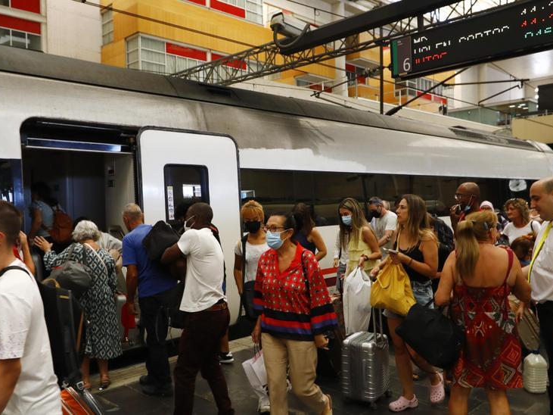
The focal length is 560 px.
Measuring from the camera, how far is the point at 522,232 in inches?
249

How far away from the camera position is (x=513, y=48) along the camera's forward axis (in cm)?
626

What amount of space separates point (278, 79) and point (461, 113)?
12.9 meters

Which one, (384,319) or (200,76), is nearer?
(384,319)

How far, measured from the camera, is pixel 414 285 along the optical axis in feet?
15.3

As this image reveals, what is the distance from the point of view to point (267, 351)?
372 cm

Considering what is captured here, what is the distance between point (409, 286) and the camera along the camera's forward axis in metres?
4.27

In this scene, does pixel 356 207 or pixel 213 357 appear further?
pixel 356 207

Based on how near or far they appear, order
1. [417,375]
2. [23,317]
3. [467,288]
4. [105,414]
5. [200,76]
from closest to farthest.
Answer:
[23,317] < [467,288] < [105,414] < [417,375] < [200,76]

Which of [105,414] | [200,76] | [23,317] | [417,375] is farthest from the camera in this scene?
[200,76]

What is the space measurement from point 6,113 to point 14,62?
628 mm

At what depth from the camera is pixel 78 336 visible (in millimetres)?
2576

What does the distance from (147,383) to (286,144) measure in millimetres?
3472

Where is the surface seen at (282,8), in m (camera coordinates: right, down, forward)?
(0.20, -6.97, 19.61)

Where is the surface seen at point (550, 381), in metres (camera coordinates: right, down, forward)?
(1.77, 1.12, 3.67)

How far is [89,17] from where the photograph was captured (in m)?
18.1

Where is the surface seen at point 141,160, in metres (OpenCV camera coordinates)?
(-1.32, -0.46, 5.40)

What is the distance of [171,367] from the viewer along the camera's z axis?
219 inches

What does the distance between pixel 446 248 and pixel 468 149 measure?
22.8 feet

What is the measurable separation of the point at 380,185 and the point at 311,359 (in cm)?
521

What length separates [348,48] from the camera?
29.8 feet

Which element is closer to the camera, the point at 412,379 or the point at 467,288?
the point at 467,288

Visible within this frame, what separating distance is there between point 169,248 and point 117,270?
1303 millimetres
